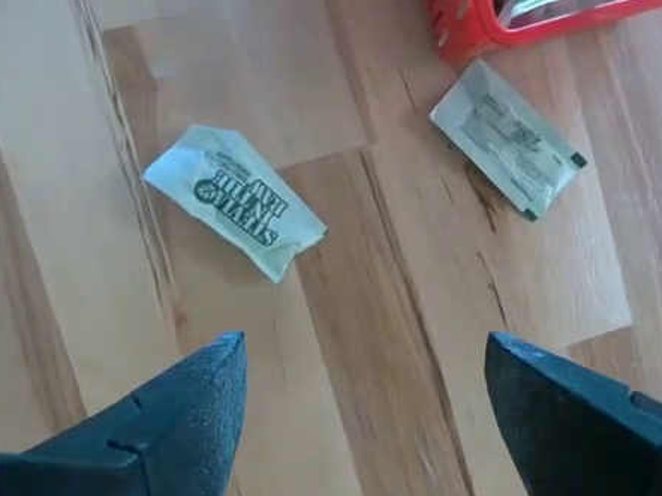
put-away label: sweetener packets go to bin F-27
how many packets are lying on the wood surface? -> two packets
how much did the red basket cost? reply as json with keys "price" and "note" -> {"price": null, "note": "can't tell the price from a photo"}
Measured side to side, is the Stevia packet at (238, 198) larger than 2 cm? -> yes
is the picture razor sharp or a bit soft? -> it's a bit soft, so the smaller print is hard to read.
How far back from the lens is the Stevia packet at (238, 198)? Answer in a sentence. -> The Stevia packet at (238, 198) lies at roughly 17.2 cm from the camera.
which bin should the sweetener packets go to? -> they should go to bin F-27.
